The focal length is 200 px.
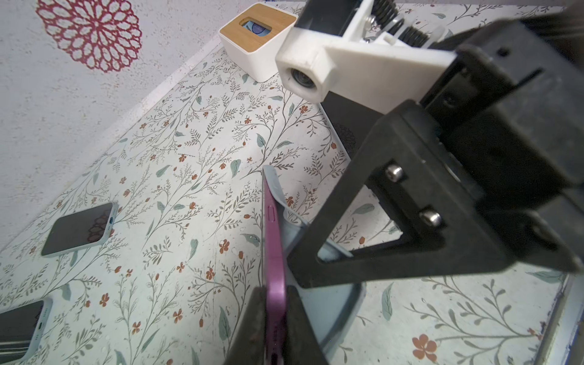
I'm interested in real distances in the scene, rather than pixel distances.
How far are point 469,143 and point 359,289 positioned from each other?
7.6 cm

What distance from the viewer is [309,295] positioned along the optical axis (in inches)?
4.16

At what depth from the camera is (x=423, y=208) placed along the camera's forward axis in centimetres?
7.9

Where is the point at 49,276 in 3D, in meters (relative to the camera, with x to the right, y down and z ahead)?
(-0.395, 0.157, 0.357)

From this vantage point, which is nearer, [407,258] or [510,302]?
[407,258]

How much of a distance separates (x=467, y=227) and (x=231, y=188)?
287 mm

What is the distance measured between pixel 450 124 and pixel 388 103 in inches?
1.50

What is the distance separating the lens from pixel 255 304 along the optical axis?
0.078 meters

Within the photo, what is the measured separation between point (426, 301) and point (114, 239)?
445 mm

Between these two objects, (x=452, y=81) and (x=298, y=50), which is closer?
(x=452, y=81)

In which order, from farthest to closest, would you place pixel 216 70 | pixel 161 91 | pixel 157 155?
pixel 161 91, pixel 216 70, pixel 157 155

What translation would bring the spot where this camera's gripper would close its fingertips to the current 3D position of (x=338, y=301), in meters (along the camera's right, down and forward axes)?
(0.034, 0.007, 0.010)

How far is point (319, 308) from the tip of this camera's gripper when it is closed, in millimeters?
27

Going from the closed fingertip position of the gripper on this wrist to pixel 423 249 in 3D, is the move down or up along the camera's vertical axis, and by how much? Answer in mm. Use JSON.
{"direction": "up", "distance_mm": 25}

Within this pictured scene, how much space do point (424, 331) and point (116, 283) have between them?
391 millimetres

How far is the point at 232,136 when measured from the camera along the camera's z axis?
1.250ft

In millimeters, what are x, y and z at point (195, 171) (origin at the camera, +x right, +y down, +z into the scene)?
(-142, -16, 367)

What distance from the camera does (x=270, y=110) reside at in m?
0.381

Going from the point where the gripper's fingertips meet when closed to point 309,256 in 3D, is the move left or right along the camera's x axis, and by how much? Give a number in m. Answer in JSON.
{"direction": "right", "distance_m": 0.018}

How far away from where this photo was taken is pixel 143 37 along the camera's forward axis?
503mm

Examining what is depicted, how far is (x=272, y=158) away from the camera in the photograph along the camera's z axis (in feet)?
1.069

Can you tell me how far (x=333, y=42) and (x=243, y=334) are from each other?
12.2cm

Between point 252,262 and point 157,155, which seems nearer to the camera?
point 252,262

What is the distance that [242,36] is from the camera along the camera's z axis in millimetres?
425

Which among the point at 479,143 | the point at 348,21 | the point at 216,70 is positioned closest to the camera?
the point at 479,143

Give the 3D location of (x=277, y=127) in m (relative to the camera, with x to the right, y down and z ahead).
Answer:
(0.004, -0.087, 0.355)

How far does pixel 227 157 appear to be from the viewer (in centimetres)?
35.8
